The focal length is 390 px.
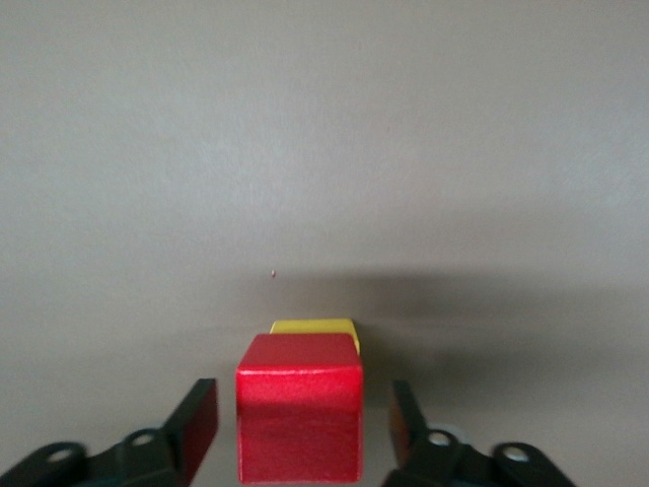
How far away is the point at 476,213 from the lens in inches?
9.53

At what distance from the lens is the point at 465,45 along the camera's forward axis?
0.760ft

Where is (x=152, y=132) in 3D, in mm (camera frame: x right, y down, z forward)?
(-105, -69, 234)

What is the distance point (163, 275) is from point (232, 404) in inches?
3.63

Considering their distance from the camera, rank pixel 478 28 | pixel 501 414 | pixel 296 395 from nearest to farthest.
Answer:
pixel 296 395
pixel 478 28
pixel 501 414

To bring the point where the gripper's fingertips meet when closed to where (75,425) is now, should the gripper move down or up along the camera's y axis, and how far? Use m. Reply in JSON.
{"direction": "down", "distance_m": 0.052}

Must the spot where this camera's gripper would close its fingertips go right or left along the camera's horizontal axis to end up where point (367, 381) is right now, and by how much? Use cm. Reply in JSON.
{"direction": "right", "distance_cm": 3.6}

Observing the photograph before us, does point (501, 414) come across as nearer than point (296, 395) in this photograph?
No

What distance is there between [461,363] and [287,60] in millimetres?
216

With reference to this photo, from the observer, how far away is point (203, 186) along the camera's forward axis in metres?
0.237

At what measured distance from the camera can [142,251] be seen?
240mm

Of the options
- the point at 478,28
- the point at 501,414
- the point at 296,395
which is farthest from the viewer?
the point at 501,414

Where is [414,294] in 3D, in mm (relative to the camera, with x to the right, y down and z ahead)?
(54, 29, 246)

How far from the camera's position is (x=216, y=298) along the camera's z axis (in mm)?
244

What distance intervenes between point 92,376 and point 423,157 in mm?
248

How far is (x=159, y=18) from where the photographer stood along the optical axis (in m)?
0.227

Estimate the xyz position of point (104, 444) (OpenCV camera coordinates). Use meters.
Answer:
(-0.144, 0.127, 0.252)

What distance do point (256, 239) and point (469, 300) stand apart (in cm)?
13.9

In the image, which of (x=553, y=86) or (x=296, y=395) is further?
(x=553, y=86)

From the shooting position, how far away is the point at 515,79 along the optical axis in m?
0.234

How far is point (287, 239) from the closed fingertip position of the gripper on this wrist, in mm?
103

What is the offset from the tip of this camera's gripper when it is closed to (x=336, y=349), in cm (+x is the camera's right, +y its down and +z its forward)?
(1.4, -1.8, 0.7)

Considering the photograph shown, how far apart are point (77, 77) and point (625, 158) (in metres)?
0.334

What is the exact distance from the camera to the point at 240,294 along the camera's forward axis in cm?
24.4

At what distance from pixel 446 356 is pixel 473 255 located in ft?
0.220

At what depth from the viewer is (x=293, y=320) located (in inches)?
9.61

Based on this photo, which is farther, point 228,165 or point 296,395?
point 228,165
